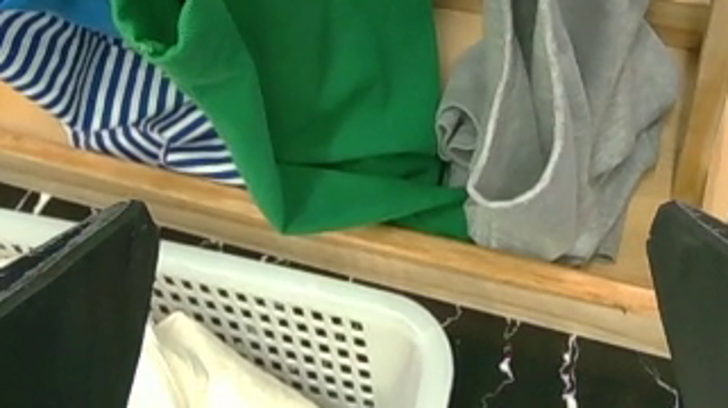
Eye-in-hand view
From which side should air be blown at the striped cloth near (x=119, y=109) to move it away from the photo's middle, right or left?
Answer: Right.
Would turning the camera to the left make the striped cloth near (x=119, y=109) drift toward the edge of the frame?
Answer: No.
